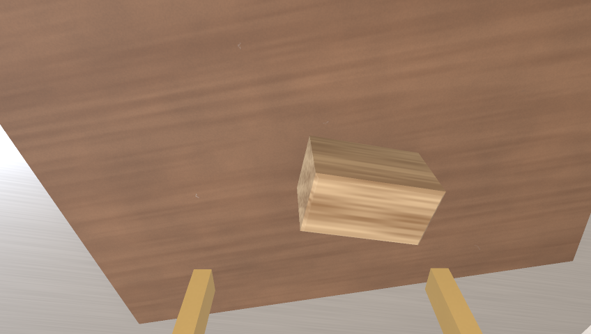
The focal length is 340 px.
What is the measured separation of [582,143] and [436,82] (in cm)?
9.2

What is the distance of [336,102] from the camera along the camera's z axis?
16.1 centimetres

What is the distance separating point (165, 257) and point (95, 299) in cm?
6.9

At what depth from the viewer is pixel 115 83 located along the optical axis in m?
0.152

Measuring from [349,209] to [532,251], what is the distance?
0.502ft

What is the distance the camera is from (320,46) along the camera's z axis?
147 mm

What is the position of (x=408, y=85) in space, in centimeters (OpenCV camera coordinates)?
(5.2, -3.8, 15.8)

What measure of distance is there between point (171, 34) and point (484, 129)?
15.5 centimetres

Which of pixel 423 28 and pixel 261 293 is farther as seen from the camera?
pixel 261 293

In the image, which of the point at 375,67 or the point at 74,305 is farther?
the point at 74,305

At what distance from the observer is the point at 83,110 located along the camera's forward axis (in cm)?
15.8

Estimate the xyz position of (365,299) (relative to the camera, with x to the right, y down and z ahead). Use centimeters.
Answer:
(5.0, 9.5, 24.2)

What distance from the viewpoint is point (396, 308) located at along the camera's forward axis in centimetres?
24.9

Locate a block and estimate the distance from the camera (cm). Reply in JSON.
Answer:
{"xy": [366, 191], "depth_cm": 14.3}

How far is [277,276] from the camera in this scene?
0.223 meters

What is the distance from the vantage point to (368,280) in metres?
0.228

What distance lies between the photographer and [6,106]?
0.155m

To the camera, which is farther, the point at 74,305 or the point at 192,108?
the point at 74,305
